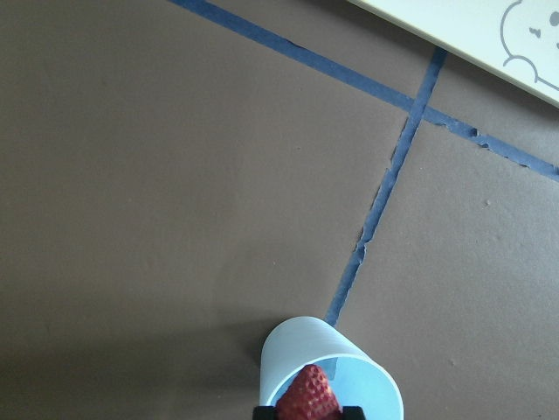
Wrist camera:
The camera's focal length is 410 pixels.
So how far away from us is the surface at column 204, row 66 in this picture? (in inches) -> The camera is 10.2 in from the surface at column 204, row 66.
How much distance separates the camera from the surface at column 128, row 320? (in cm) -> Somewhere near 26.9 cm.
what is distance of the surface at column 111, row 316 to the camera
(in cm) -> Roughly 26.7 cm from the viewpoint.
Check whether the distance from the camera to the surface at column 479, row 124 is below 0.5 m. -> Yes
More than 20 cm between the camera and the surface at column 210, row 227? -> Yes
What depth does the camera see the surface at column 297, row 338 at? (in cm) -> I'd estimate 24.5 cm.
